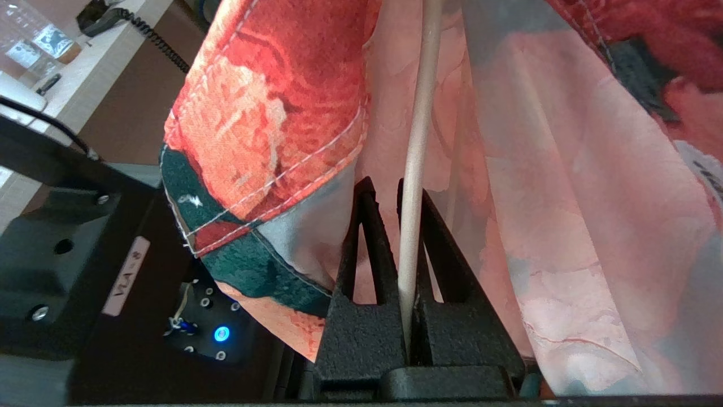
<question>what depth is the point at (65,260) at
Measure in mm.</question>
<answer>Approx. 178 mm</answer>
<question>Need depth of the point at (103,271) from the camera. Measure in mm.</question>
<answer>Approx. 183 mm</answer>
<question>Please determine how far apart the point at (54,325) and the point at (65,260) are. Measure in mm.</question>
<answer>Approx. 31 mm</answer>
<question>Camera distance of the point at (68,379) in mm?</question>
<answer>Approx. 168 mm</answer>
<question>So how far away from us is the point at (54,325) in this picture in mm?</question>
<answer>Approx. 168 mm</answer>
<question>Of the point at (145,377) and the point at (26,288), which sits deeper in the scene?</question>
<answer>The point at (145,377)</answer>
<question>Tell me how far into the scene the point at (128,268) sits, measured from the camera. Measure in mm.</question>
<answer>Approx. 193 mm</answer>
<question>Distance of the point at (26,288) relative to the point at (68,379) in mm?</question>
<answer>Approx. 47 mm</answer>
